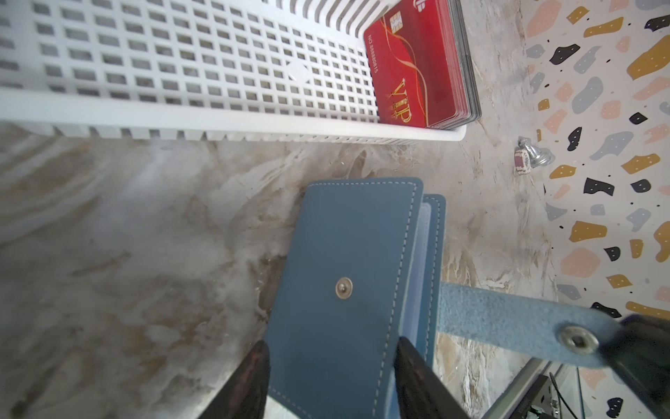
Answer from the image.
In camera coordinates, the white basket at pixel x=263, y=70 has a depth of 5 in.
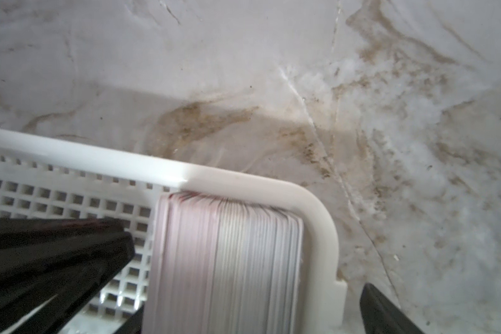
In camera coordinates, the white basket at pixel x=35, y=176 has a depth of 5 in.
